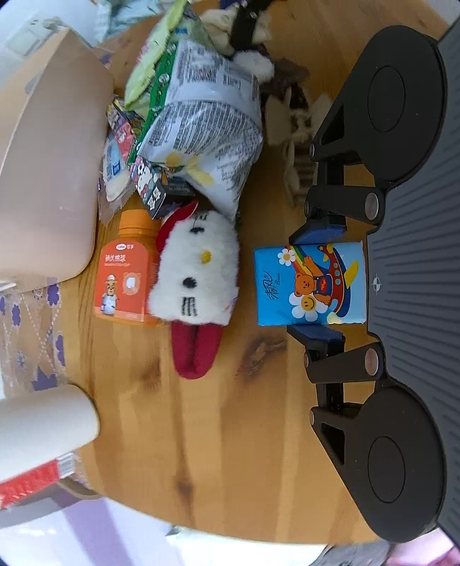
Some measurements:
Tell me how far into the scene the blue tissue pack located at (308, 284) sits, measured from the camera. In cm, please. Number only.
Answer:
12.4
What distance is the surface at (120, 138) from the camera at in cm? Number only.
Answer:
17.2
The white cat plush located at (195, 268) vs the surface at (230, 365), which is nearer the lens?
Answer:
white cat plush located at (195, 268)
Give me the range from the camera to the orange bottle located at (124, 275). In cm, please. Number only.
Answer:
15.2
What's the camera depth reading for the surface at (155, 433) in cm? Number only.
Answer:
17.4
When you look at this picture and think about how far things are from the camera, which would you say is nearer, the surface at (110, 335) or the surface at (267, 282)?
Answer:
surface at (267, 282)
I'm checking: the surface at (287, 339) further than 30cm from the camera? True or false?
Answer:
false
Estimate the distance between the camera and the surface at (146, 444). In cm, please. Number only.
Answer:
17.5
